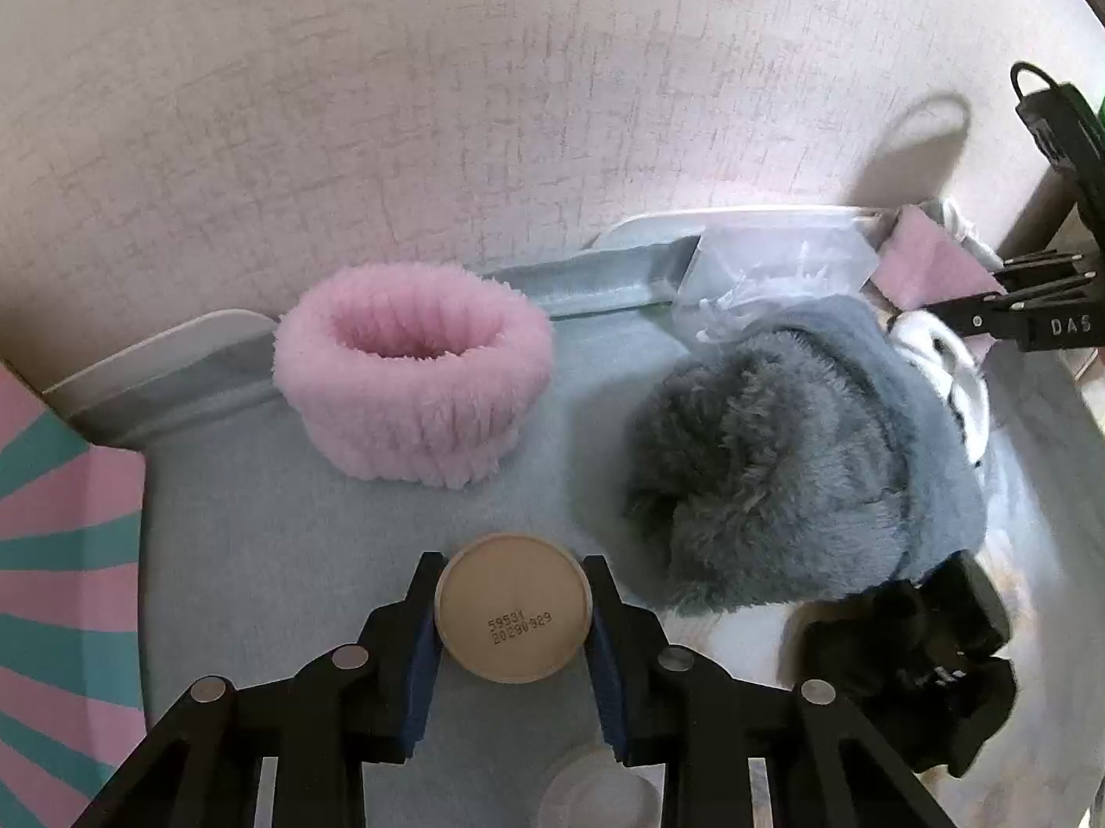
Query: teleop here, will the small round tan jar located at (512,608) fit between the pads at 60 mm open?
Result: Yes
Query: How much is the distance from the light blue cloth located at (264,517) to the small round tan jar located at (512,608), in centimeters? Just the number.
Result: 6.8
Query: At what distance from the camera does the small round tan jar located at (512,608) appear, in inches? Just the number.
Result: 3.6
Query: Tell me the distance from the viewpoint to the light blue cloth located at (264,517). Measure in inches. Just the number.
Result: 4.4
